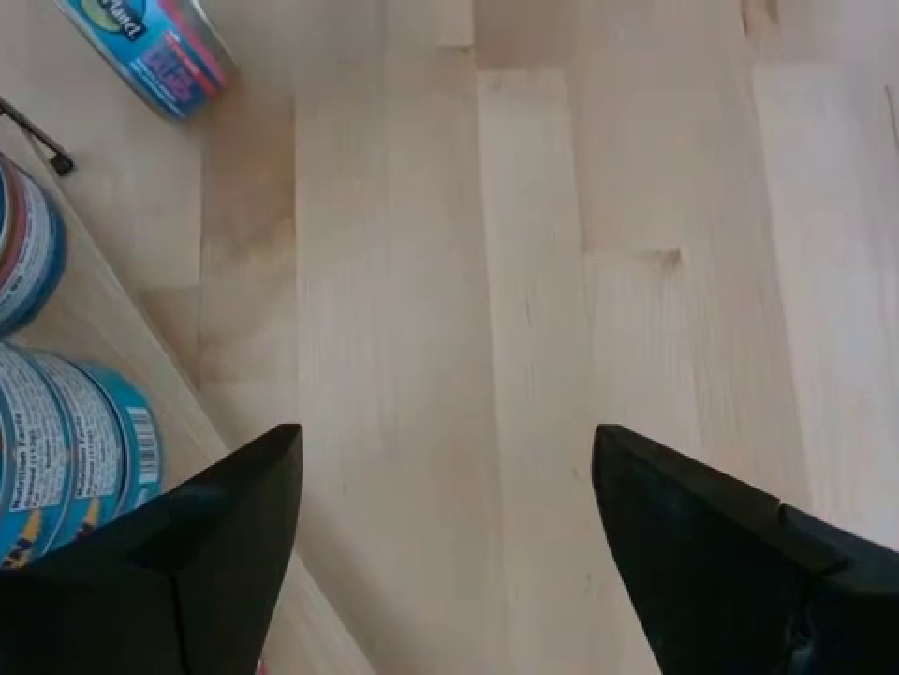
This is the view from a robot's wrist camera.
Input: Measured only along the gripper's pointing direction, how far away from the fingertips is the teal tins at pixel x=0, y=450?
Output: 2.8 cm.
Input: What left-right and up-down translation of the end effector aligns it with the teal tins at pixel x=0, y=450, leaving depth alone?
Output: Left 10.4 cm, down 1.7 cm.
